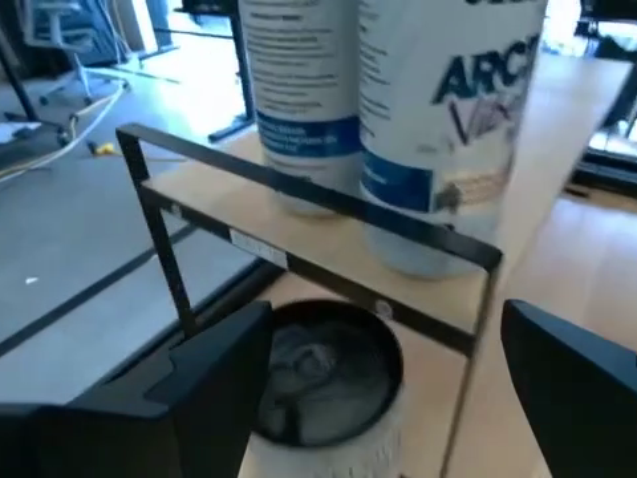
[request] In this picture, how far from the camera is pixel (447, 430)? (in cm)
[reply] 27.1 centimeters.
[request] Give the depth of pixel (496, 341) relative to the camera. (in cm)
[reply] 32.5 centimeters.
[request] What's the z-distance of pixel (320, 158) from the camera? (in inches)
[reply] 7.5 inches.
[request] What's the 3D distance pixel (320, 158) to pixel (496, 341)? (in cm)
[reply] 22.4 centimeters.
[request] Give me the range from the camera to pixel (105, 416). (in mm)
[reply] 48 millimeters.
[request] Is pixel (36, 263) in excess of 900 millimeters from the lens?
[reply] Yes.
